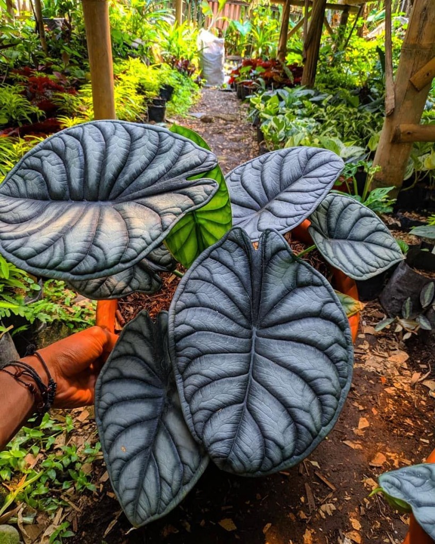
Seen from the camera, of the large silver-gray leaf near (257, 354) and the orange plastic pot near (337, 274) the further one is the orange plastic pot.
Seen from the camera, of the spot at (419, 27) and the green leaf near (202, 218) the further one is the spot at (419, 27).
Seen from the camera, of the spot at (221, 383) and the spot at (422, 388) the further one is the spot at (422, 388).
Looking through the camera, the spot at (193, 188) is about 414 mm away.
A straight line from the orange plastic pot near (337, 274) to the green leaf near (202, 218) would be 228 mm long.
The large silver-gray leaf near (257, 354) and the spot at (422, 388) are 391 mm apart.
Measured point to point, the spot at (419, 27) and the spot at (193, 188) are 675 mm apart.
